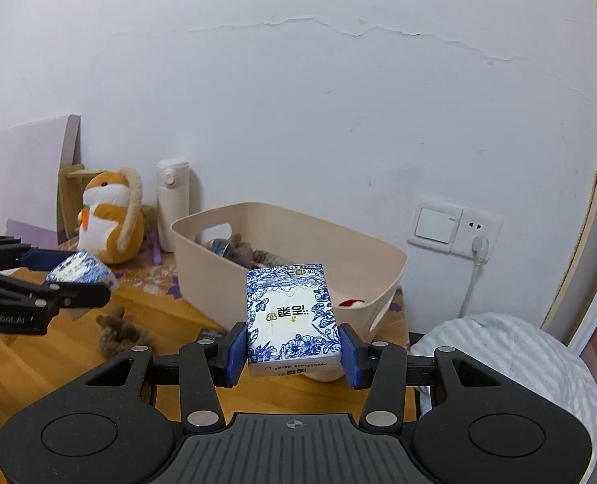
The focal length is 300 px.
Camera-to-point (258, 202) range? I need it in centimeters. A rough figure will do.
52 cm
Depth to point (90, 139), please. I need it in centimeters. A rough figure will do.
59 cm
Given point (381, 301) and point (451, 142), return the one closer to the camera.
point (381, 301)
